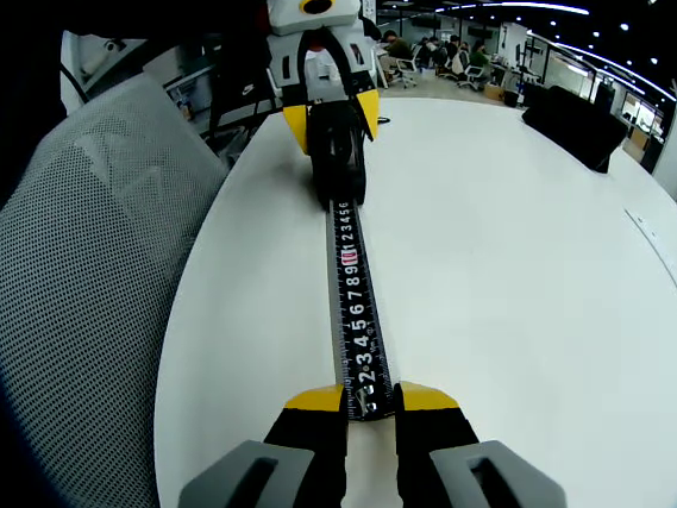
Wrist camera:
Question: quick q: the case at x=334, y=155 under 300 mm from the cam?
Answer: yes

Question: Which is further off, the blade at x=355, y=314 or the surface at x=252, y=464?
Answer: My answer is the blade at x=355, y=314.

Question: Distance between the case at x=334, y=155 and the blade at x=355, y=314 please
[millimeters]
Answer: It comes to 123 mm.

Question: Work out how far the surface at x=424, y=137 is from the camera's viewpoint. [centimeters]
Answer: The depth is 32.3 cm.

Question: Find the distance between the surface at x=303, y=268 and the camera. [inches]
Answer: Roughly 7.2 in.

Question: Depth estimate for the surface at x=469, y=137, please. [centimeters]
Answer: Roughly 32.3 cm from the viewpoint.

